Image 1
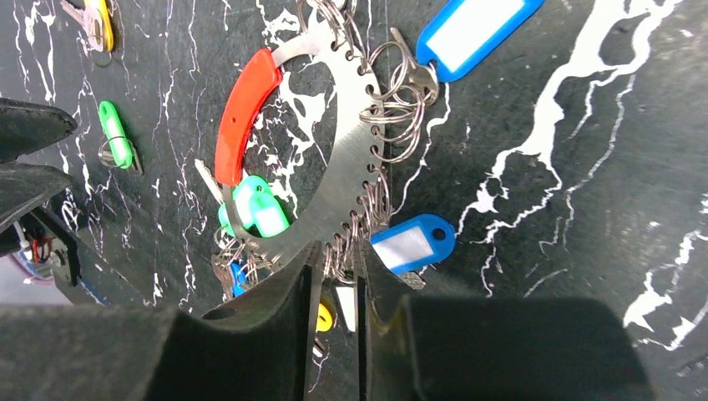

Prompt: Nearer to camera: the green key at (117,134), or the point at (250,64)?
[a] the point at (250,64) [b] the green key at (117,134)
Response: a

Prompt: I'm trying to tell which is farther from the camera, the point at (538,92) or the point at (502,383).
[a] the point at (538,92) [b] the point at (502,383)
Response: a

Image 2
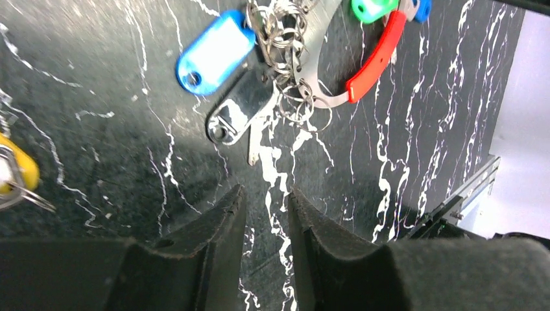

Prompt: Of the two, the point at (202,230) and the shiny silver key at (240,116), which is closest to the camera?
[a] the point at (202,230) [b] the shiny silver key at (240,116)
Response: a

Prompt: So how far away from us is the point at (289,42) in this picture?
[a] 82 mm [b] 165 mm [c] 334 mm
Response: b

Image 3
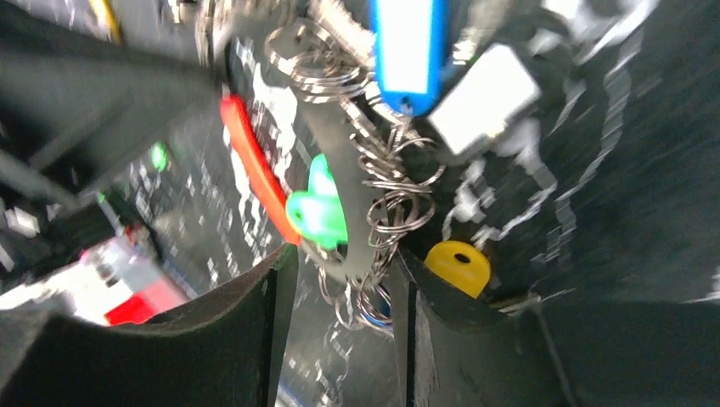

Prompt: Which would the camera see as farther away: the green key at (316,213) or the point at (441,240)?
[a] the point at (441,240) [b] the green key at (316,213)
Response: b

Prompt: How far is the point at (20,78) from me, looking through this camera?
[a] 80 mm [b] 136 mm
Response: b

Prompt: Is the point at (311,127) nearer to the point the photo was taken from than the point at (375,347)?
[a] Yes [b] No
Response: a

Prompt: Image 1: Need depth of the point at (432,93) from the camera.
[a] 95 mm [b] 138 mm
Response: b

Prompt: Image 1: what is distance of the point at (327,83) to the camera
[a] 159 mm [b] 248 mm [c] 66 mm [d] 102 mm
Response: a

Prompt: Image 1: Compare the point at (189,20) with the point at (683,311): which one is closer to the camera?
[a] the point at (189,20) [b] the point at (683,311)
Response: b

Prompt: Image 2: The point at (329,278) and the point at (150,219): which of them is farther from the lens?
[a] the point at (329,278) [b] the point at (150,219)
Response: b

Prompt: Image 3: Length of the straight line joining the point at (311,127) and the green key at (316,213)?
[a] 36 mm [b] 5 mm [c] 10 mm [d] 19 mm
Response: a

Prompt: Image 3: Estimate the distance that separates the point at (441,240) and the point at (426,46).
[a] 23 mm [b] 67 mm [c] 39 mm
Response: b

